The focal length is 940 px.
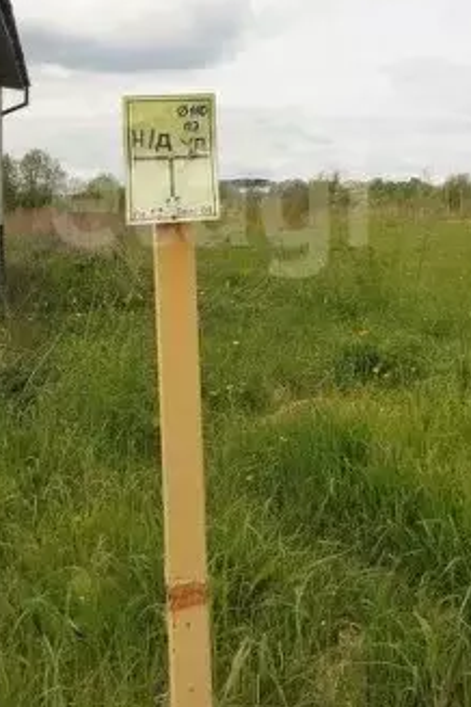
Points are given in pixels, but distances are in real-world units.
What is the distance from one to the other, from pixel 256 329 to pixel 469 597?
4779 millimetres

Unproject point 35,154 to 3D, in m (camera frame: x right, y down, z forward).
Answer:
(-6.55, -6.50, 30.17)

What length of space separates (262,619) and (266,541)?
0.38m

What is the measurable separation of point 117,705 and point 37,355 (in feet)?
12.7

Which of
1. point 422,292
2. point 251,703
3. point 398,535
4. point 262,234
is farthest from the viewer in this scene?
point 262,234

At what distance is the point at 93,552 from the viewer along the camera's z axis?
3.09 metres

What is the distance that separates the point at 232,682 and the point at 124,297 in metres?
7.73

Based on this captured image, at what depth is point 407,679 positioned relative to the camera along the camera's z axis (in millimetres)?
2524

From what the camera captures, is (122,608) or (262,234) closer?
(122,608)

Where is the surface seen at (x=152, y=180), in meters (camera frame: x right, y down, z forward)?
(-0.14, -0.29, 1.54)

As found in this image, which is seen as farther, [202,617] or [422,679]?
[422,679]

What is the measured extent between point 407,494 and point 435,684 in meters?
1.02

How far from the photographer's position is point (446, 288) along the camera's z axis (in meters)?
10.1

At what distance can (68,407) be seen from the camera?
467 centimetres

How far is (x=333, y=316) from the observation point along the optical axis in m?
8.23

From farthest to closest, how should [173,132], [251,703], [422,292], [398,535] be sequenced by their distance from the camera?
[422,292] → [398,535] → [251,703] → [173,132]

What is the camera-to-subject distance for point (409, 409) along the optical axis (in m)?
4.42

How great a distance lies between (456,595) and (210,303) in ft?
21.0

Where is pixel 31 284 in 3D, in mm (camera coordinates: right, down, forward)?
(-2613, -898, 12027)

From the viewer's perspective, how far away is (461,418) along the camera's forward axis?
4.28 metres

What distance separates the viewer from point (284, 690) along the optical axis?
2.52m

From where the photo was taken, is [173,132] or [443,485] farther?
[443,485]

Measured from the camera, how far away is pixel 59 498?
143 inches
